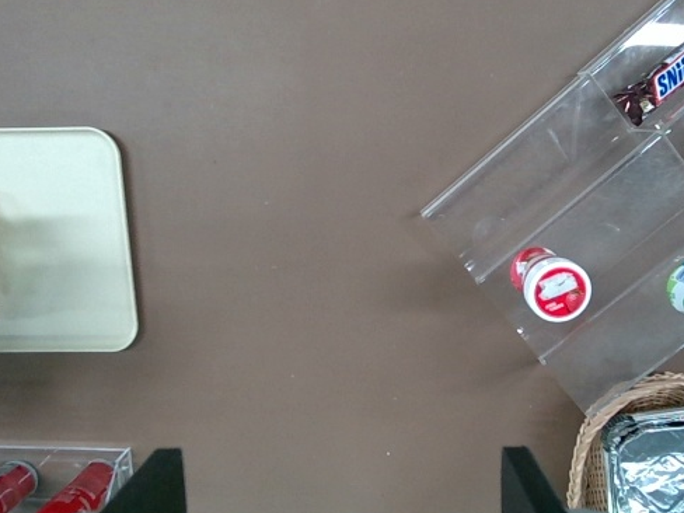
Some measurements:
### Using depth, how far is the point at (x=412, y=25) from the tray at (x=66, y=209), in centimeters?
About 41.7 centimetres

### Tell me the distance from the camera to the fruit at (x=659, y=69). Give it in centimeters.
Not in frame

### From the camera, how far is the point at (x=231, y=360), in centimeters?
About 65.1 centimetres

